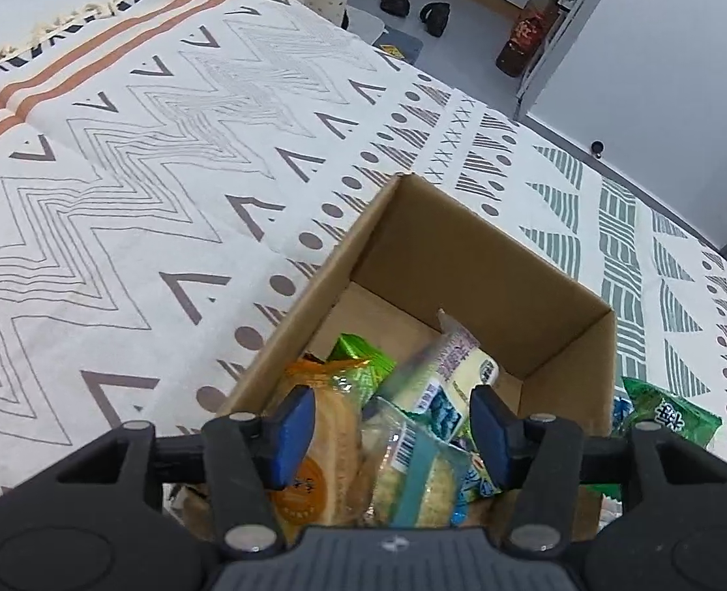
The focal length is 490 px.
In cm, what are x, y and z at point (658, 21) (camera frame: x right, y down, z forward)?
(84.0, -78.7, 103.6)

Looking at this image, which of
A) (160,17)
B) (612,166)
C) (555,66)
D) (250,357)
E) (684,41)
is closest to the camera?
(250,357)

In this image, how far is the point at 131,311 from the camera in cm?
26.6

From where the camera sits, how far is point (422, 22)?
1.763 meters

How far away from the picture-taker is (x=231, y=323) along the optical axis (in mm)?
286

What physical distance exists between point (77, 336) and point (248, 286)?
0.115 m

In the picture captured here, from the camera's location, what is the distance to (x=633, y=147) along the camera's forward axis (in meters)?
1.359

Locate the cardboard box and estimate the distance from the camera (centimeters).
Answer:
(484, 261), 27.5 centimeters

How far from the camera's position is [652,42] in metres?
1.092

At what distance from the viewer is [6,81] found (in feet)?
1.103

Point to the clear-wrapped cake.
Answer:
(422, 468)

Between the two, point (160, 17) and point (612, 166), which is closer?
point (160, 17)

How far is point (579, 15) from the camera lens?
1222 mm

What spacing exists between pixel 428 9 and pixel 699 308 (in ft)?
5.612

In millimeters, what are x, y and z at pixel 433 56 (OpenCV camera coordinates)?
(251, -881, 1622)

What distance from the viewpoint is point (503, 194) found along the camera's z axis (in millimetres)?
462

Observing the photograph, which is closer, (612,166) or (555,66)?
(555,66)

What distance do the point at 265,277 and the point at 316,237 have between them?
0.057m

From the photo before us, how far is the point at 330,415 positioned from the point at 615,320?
17.0 centimetres
